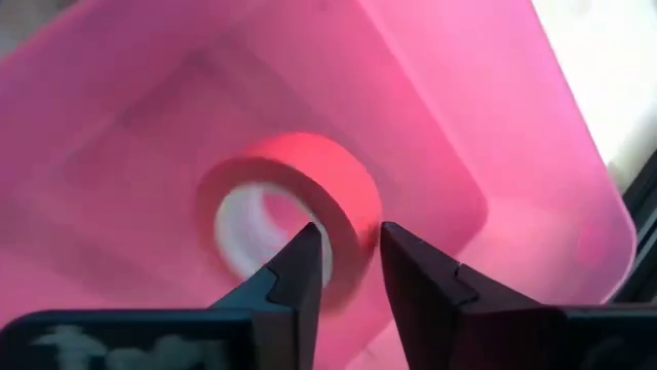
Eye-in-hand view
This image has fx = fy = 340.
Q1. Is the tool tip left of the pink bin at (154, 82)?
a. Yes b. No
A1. b.

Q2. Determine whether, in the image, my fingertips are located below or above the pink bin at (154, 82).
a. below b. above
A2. a.

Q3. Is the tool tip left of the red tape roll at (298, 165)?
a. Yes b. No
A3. b.

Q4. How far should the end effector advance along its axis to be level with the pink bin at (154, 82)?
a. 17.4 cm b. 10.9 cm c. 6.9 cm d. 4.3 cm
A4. d.

